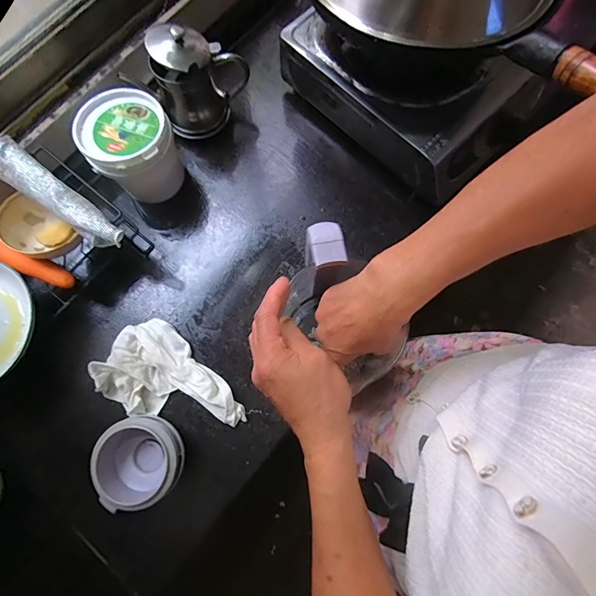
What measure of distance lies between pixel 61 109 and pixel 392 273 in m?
0.548

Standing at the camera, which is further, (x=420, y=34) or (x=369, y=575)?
(x=420, y=34)

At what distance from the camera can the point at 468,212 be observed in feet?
0.886

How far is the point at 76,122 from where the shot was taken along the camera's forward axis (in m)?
0.495

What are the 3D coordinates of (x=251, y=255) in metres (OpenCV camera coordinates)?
(-0.077, -0.070, 0.615)

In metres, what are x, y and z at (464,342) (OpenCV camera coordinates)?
(0.221, 0.058, 0.493)

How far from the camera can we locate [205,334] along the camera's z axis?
58.3 centimetres

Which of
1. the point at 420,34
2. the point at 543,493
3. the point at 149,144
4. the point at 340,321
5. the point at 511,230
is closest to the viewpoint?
the point at 543,493

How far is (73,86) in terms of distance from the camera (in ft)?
1.810

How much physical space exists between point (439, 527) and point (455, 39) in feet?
1.627

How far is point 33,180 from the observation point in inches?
19.44

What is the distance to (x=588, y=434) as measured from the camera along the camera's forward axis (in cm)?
19.9

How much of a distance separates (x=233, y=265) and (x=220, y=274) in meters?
0.025

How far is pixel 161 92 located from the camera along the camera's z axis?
23.10 inches

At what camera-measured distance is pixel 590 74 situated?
0.376 meters

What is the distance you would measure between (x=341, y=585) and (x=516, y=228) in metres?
0.277

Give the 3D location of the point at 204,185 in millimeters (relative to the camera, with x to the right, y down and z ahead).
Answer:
(-162, -194, 645)

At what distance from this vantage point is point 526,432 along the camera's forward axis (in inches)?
9.50

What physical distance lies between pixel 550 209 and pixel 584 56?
26.1 cm

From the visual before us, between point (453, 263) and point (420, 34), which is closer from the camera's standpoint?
point (453, 263)

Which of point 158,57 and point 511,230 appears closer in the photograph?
point 511,230

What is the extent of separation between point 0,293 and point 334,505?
21.22 inches

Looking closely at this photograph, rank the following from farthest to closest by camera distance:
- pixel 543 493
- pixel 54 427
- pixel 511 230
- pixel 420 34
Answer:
pixel 54 427 > pixel 420 34 > pixel 511 230 > pixel 543 493
